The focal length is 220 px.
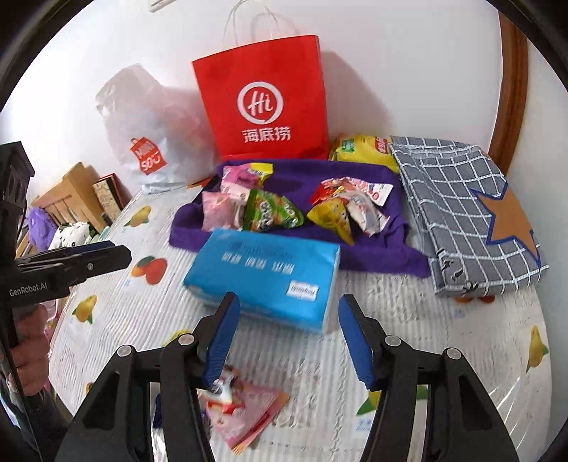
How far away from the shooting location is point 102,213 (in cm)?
62.2

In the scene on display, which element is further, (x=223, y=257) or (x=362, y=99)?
(x=362, y=99)

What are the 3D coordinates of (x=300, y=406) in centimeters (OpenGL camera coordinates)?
(1.1, -15.6, -16.4)

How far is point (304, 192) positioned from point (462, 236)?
267 millimetres

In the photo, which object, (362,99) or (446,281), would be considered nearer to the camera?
(446,281)

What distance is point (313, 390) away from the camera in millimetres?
176

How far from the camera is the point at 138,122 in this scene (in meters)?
0.309

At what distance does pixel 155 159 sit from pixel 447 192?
582 millimetres

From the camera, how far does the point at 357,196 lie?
279 millimetres

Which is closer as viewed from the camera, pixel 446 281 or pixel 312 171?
pixel 446 281

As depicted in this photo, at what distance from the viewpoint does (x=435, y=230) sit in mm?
228

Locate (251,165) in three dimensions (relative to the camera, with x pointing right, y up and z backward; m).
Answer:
(-0.061, 0.128, -0.349)

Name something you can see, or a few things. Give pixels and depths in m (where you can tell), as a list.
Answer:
- purple cloth (359, 245)
- blue tissue pack (270, 277): 0.202 m
- yellow packet (359, 149): 0.385 m
- pink snack packet (249, 412): 0.146 m
- folded grey checked cloth (462, 213): 0.265 m

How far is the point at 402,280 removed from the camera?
0.242 m

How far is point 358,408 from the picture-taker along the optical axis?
6.08 inches

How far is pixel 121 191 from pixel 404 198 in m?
0.968

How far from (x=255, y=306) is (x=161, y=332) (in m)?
0.151

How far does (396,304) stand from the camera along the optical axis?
0.224 meters
